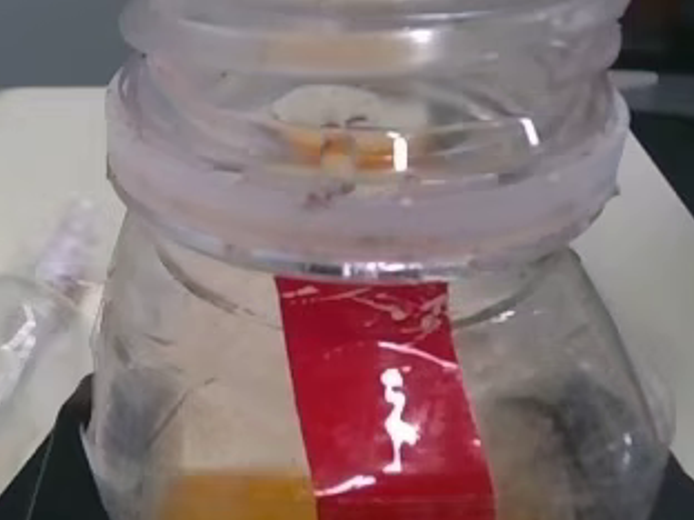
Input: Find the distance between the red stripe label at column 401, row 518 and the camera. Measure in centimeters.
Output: 5.7 cm
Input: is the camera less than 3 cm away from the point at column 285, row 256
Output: nope
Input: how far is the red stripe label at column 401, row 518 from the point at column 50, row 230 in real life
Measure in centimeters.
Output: 39.8 cm
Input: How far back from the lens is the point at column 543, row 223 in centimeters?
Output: 6.5 cm
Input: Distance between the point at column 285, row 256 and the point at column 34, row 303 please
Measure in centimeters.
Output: 21.9 cm
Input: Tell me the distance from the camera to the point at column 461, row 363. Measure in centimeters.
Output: 6.3 cm
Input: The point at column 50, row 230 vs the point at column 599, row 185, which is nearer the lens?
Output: the point at column 599, row 185
